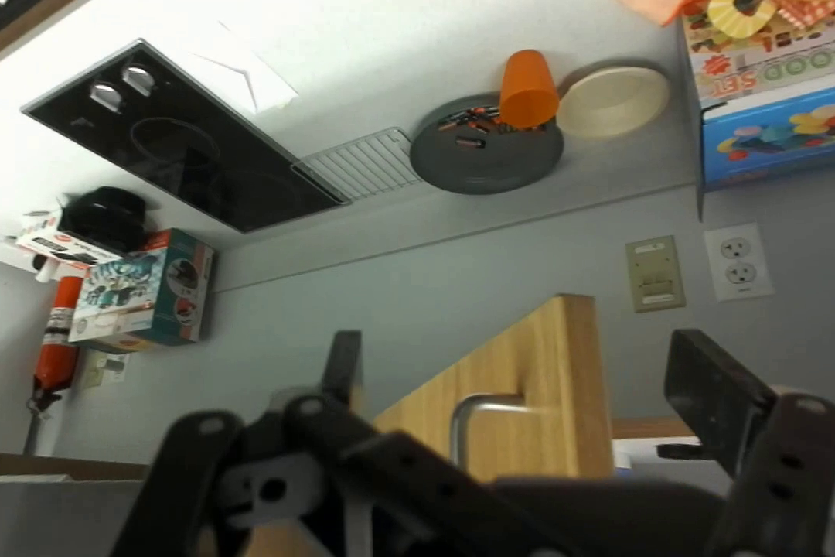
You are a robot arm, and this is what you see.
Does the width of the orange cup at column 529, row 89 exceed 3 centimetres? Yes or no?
Yes.
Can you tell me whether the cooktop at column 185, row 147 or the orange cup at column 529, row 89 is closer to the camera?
Should be the orange cup.
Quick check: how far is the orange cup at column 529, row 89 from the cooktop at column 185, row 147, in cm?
60.4 centimetres
